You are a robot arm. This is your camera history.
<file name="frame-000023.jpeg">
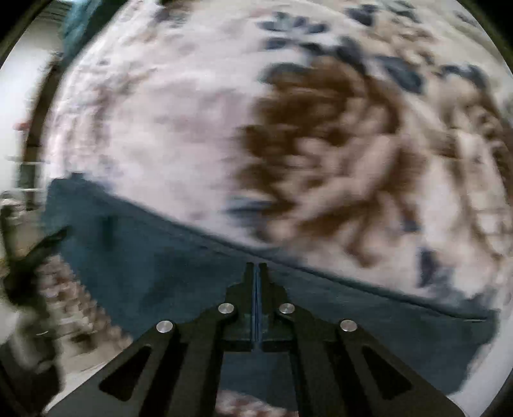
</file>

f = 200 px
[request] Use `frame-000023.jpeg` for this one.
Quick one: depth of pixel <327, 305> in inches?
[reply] 5.2
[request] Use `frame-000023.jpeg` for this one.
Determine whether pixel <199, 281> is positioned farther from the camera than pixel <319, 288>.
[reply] yes
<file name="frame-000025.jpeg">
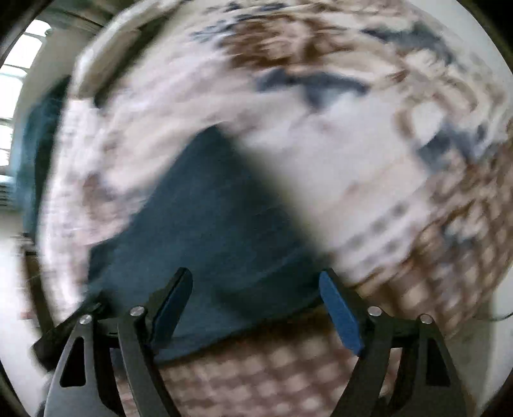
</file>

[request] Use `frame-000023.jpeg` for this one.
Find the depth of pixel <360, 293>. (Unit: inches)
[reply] 5.1
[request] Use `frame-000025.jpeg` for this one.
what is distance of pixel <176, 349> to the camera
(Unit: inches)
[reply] 6.2
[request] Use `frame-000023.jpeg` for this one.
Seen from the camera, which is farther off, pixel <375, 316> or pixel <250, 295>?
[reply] pixel <375, 316>
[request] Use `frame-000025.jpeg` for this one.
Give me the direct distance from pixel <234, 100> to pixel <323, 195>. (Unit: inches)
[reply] 4.5
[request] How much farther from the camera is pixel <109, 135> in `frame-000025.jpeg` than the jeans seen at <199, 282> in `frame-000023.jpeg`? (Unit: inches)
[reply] 2.7
